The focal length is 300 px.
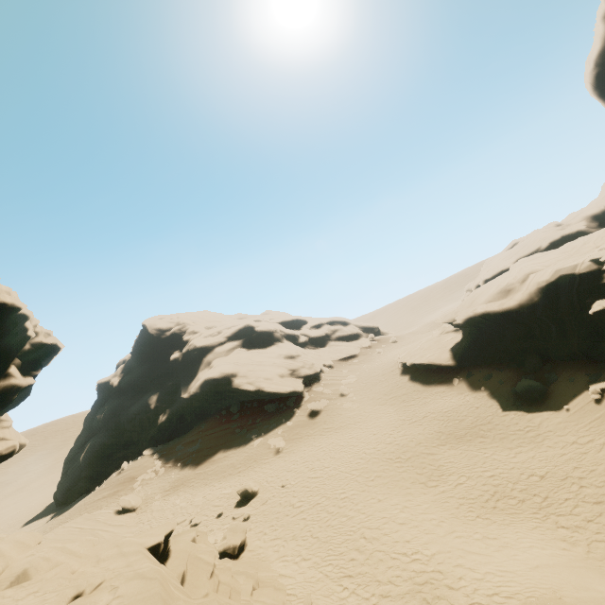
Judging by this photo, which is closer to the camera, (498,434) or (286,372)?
(498,434)

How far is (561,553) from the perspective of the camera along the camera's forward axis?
10.5 m

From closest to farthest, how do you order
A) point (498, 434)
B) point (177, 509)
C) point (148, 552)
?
point (148, 552), point (498, 434), point (177, 509)

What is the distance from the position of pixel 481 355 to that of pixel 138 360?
164 ft

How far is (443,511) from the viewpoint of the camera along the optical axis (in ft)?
45.1

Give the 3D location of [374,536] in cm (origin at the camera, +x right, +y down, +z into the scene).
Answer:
(312, 1008, 1303)

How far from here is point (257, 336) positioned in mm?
44344

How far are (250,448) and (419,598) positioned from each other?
2094 cm

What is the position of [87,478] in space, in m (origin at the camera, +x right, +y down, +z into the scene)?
(-27.95, 22.91, 39.31)

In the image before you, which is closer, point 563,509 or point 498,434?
point 563,509

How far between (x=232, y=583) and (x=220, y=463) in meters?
19.9

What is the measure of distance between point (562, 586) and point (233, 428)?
29003mm

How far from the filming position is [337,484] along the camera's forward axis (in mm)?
18062

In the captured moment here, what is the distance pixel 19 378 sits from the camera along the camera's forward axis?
39.5 ft

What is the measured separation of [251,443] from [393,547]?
19291mm

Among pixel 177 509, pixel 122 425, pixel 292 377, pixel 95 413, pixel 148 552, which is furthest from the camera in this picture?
pixel 95 413

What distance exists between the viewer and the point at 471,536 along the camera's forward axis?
11898 millimetres

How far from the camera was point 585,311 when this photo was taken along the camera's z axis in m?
17.9

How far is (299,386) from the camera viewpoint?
34.4m

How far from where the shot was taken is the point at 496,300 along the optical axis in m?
23.6

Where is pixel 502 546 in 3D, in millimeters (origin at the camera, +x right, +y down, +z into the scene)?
(7363, 9000, 11141)

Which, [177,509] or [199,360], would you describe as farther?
[199,360]

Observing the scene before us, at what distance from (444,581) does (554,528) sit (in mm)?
5243
